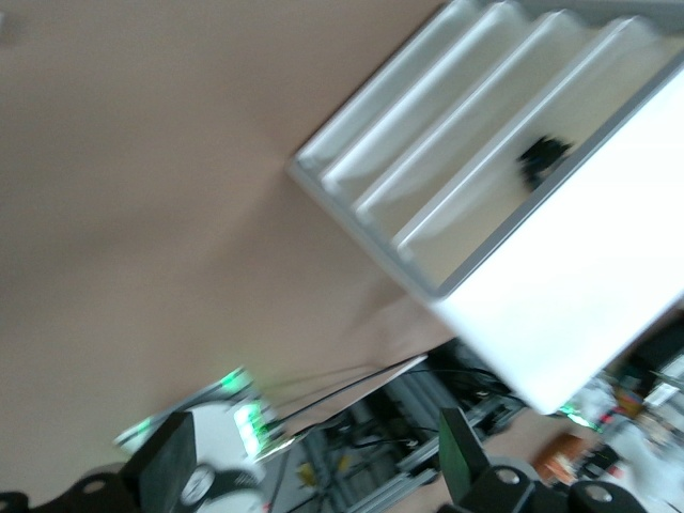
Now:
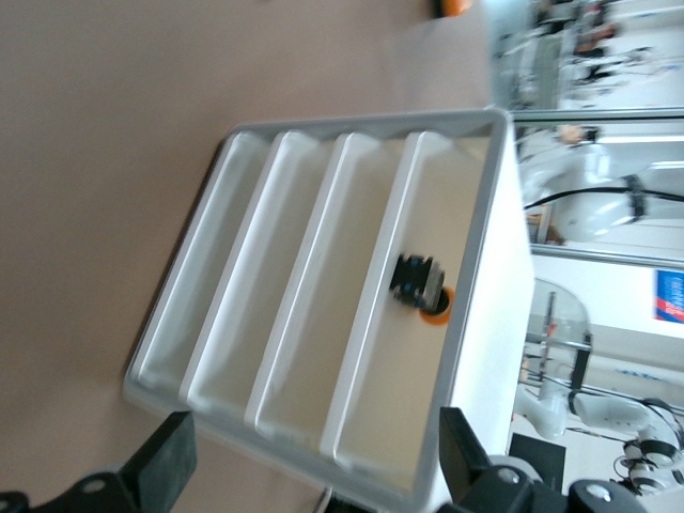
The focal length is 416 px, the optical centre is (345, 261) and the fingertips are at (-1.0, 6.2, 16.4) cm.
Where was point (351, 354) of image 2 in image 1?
[446, 188]
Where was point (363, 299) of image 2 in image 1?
[480, 153]
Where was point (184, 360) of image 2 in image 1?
[335, 158]
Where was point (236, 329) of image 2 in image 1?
[381, 153]
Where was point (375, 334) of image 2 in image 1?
[481, 191]
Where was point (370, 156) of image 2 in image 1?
[566, 39]
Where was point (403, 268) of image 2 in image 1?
[539, 147]
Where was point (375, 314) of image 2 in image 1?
[487, 172]
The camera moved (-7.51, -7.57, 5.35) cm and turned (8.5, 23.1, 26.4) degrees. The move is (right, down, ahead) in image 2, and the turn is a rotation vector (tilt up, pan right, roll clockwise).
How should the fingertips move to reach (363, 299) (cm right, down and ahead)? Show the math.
In image 1: (480, 153)
Lens distortion: small
Without the rotation = (480, 153) rotated by (-8.5, -23.1, -26.4) degrees = (267, 209)
Disparity in x = 267 - 363 = -96 px
Pixels from centre = 267 - 345 = -78 px
Depth = (focal length · move right - pixels from centre · move ahead) / disparity = (416 · (-7.51) - (-78) · 5.35) / (-96) = (-3124.16 - (-417.3)) / (-96) = -2706.86 / (-96) = 28.2 cm
Right of the camera = (x - centre x) · depth / focal length = (363 - 345) · 28.2 / 416 = 1.2 cm
Down from the camera = (y - centre y) · depth / focal length = (299 - 261) · 28.2 / 416 = 2.6 cm
Offset = (right, down, depth) - fingertips = (1.2, 2.6, 28.2) - (-1.0, 6.2, 16.4) = (2.2, -3.6, 11.8) cm
Between the fingers? no
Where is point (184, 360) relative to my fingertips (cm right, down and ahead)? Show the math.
In image 1: (335, 158)
Lens distortion: small
Without the rotation = (335, 158) rotated by (-8.5, -23.1, -26.4) degrees = (127, 270)
Disparity in y = 270 - 360 = -90 px
Pixels from centre = 270 - 261 = 9 px
Depth = (focal length · move down - pixels from centre · move ahead) / disparity = (416 · (-7.57) - 9 · 5.35) / (-90) = (-3149.12 - 48.15) / (-90) = -3197.27 / (-90) = 35.5 cm
Right of the camera ≈ -13.9 cm
Down from the camera ≈ 8.6 cm
Offset = (right, down, depth) - fingertips = (-13.9, 8.6, 35.5) - (-1.0, 6.2, 16.4) = (-12.9, 2.4, 19.1) cm
Between the fingers? no
